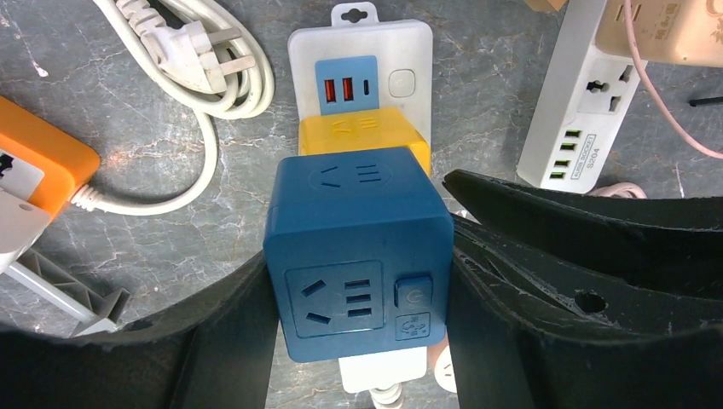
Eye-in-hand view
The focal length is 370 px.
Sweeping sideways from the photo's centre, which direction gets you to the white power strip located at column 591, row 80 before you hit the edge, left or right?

right

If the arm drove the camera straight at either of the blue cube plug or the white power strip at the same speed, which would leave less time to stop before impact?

the blue cube plug

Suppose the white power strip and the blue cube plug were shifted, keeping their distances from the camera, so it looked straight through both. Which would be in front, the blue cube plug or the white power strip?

the blue cube plug

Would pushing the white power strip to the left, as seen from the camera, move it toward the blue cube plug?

yes

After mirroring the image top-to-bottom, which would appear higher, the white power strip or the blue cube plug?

the blue cube plug

